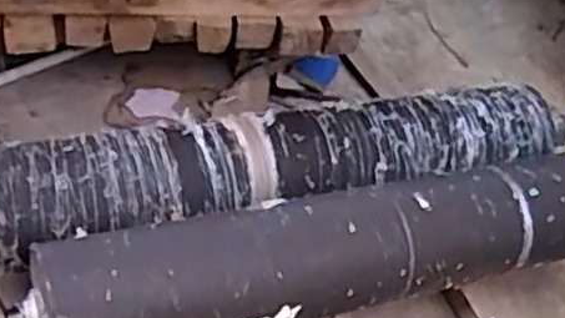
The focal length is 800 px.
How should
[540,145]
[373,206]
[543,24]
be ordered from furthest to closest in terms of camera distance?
[543,24]
[540,145]
[373,206]

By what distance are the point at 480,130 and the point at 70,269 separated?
0.955 metres

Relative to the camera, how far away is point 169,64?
2064 mm

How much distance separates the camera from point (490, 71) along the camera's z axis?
2.427 meters

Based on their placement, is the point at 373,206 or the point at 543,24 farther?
the point at 543,24

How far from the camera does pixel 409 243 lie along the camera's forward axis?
1529 mm

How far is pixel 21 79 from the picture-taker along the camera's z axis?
6.818 ft

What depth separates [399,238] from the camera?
5.004 ft

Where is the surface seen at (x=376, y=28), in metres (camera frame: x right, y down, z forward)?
(0.295, -0.412, 2.541)

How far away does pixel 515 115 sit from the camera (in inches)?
72.04

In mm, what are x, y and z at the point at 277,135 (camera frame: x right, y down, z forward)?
(-10, -48, 1630)

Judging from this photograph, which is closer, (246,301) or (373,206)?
(246,301)

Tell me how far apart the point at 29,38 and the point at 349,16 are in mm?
767

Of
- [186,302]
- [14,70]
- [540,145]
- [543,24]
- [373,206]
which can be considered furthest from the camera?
[543,24]

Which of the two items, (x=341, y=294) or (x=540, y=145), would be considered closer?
(x=341, y=294)

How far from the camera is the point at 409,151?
1717mm

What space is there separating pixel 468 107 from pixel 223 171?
0.610 metres

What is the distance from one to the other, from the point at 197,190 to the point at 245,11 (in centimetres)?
58.0

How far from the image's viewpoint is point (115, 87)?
2086 millimetres

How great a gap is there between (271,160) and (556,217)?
0.617m

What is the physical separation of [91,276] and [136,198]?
21.6cm

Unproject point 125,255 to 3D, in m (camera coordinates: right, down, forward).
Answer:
(-0.267, 0.163, 1.356)

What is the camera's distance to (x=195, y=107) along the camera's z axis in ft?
6.933
